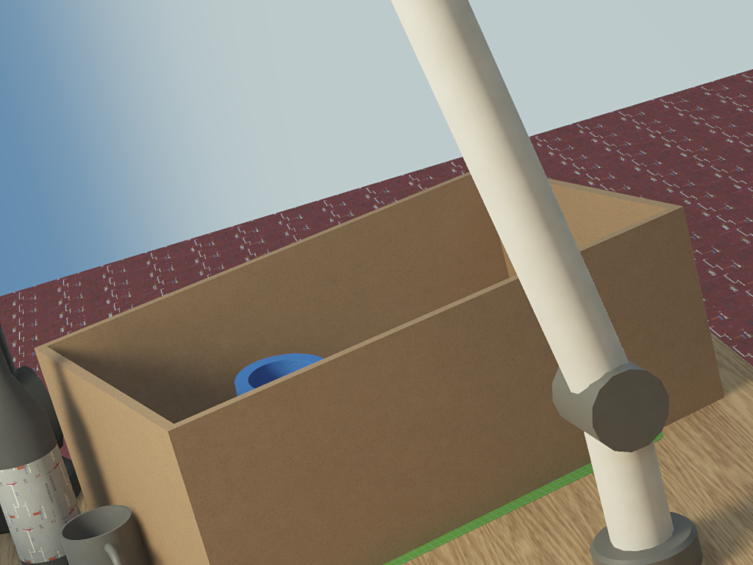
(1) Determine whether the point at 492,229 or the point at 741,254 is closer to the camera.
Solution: the point at 492,229
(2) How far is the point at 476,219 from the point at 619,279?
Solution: 39 cm
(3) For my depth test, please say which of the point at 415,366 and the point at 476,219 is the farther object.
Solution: the point at 476,219
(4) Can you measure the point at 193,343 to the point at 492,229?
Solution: 41 cm
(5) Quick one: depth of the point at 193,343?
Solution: 216 cm
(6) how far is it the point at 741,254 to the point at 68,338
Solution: 331 cm
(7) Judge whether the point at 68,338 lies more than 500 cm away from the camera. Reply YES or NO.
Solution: NO
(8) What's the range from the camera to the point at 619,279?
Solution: 194 cm
